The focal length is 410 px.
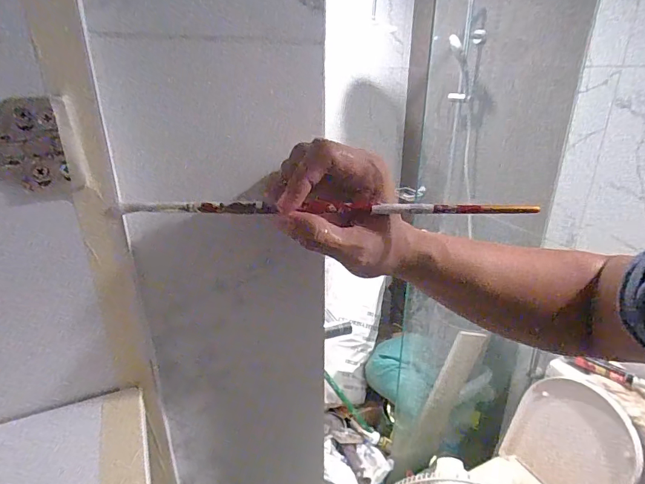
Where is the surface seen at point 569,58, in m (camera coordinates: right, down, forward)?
(0.814, -0.603, 1.337)

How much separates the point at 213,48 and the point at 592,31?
4.640 ft

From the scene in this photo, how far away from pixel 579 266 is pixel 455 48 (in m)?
1.511

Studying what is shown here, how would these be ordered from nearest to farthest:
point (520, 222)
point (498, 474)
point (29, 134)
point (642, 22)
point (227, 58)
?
point (29, 134) < point (227, 58) < point (642, 22) < point (498, 474) < point (520, 222)

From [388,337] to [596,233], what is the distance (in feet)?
3.092

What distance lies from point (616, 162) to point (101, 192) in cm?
143.4

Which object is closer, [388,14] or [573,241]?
[573,241]

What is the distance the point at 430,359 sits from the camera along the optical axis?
5.244 ft

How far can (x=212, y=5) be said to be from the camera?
26.9 cm

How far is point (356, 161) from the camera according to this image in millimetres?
276

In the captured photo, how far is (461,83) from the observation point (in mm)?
1786

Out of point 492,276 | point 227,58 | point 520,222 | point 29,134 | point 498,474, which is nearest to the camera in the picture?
point 29,134

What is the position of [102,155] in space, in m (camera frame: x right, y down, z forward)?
(-0.139, -0.055, 0.256)

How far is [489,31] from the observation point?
1589 millimetres

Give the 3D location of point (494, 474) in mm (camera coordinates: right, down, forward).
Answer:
(583, 789, 1381)

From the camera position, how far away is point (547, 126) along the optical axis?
5.000 feet

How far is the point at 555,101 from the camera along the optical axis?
4.720 feet

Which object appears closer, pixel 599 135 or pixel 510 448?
pixel 599 135

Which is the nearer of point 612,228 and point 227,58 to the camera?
point 227,58

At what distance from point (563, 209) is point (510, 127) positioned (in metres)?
0.359

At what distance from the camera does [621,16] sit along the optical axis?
3.861 feet

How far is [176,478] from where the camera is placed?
392 mm

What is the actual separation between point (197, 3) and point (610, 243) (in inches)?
57.15
